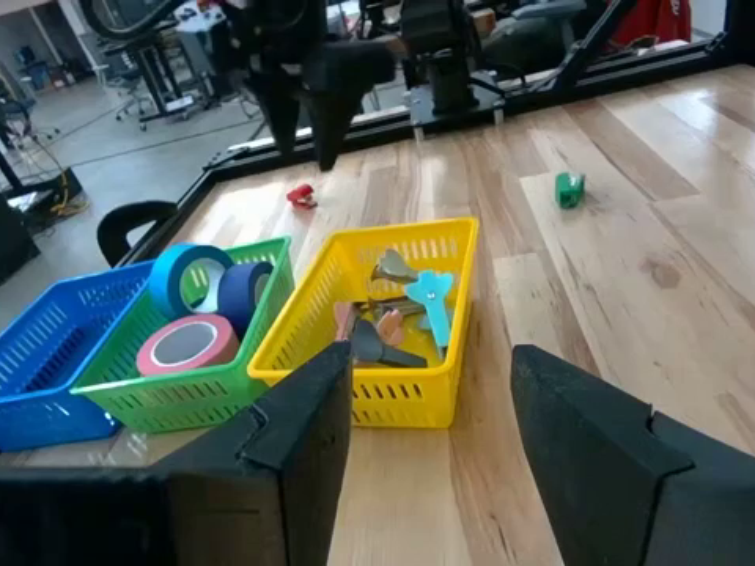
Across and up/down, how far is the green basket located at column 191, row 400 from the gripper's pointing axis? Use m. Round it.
The alignment correction needed for the green basket located at column 191, row 400 in the end effector's frame is 0.13 m left and 0.11 m down.
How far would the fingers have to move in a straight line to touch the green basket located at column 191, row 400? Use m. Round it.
The gap is 0.24 m.
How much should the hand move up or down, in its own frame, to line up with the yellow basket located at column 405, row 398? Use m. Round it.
The up/down offset of the yellow basket located at column 405, row 398 from the tool axis, in the tool frame, is 0.09 m down.
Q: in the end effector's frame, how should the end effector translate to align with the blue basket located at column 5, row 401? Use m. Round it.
You'd go 0.25 m left and 0.12 m down.
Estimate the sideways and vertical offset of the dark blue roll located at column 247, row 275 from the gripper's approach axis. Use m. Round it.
Move the gripper 0.11 m left and 0.06 m down.
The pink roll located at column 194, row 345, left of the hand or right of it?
For the pink roll located at column 194, row 345, it's left.
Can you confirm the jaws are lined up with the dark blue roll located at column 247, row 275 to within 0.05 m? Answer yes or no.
No.
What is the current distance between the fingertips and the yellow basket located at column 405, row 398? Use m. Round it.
About 0.16 m.
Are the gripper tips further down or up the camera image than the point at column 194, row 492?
The gripper tips are further up in the camera image.
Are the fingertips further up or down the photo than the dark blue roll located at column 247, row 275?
The fingertips are further down in the photo.
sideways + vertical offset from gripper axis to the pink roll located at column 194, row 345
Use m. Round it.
Aligning the claw with the pink roll located at column 194, row 345 in the gripper's own frame takes 0.14 m left and 0.09 m down.
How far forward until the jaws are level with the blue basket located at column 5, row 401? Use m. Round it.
Something like 0.17 m.
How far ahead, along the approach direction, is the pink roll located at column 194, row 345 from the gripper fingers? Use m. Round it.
About 0.20 m along the axis.
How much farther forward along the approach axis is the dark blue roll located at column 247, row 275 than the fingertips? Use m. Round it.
Roughly 0.24 m ahead of the tips.
